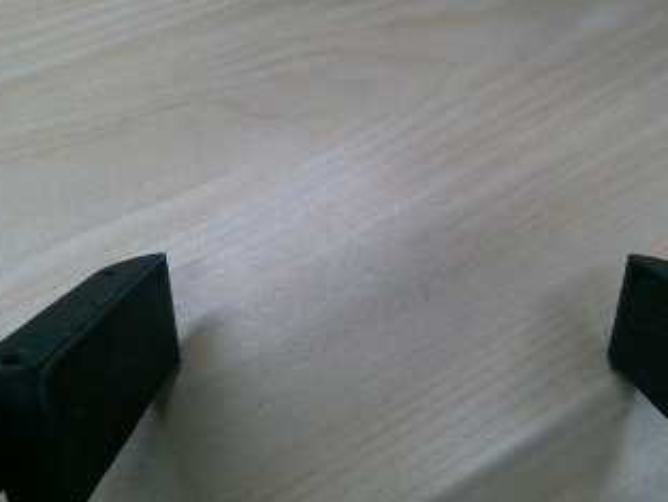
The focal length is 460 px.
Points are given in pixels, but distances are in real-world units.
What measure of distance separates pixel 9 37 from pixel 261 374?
179mm

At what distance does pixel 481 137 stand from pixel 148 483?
5.64 inches

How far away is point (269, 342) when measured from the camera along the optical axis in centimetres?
13.0

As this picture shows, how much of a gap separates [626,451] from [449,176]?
9.4 centimetres

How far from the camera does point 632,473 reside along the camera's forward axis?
0.112 meters

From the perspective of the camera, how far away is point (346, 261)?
141mm

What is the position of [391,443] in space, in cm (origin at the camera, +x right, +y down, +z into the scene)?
(1.5, 4.9, 11.8)

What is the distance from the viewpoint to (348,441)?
0.119m

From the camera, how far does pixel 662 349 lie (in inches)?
3.23

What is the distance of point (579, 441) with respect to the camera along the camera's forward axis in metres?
0.116

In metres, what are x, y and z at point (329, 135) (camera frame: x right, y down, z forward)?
(-0.001, -0.041, 0.164)

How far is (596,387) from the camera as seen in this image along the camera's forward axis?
122 millimetres

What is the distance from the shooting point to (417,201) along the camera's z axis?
15.0 cm

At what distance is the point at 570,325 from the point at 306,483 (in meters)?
0.085

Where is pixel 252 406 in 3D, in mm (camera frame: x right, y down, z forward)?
(-21, 41, 123)

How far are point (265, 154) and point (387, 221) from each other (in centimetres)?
4.9

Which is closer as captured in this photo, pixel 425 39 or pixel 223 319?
pixel 223 319

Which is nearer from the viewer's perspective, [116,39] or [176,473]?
[176,473]

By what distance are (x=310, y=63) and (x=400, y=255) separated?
0.090 meters

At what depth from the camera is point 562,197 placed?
5.93 inches

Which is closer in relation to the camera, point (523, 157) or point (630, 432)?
point (630, 432)
